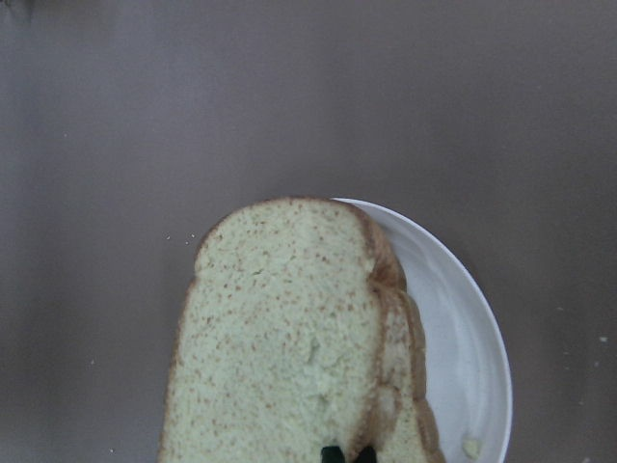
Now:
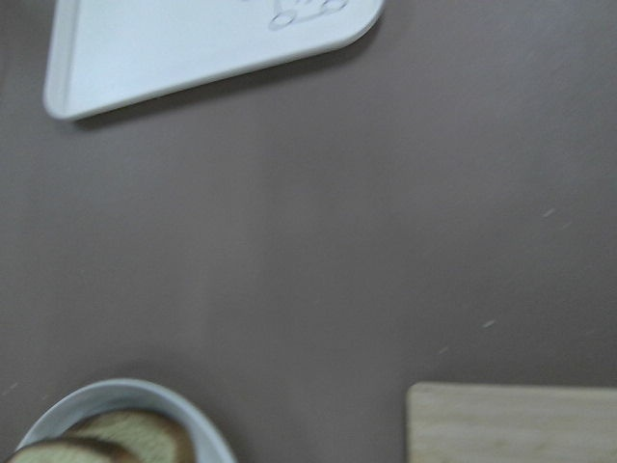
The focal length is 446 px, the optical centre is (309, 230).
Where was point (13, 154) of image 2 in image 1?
[151, 19]
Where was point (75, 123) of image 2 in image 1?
out of view
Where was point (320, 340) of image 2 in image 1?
[548, 133]
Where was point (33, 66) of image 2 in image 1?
out of view
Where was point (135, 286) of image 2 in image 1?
[304, 121]
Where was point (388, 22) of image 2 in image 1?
out of view
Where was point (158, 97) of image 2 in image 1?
out of view
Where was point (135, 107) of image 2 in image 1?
out of view
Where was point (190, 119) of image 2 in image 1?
out of view
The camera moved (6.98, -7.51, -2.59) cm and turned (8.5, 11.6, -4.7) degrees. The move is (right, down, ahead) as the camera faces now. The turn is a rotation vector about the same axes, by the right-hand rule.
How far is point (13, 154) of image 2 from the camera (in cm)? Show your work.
In image 1: (151, 19)
Lens distortion: small
Corrected for the turn = (151, 19) rotated by (-8.5, -11.6, 4.7) degrees = (70, 64)
Disparity in y = 64 - 154 = -90 px
Pixels from centre = 64 - 230 = -166 px
Depth = (focal length * move down - pixels from centre * move ahead) / disparity = (446 * (-7.51) - (-166) * (-2.59)) / (-90) = (-3349.46 - 429.94) / (-90) = -3779.4 / (-90) = 42.0 cm
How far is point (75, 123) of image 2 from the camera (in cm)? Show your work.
In image 1: out of view, so can't triangulate
Estimated depth ≈ 40.1 cm
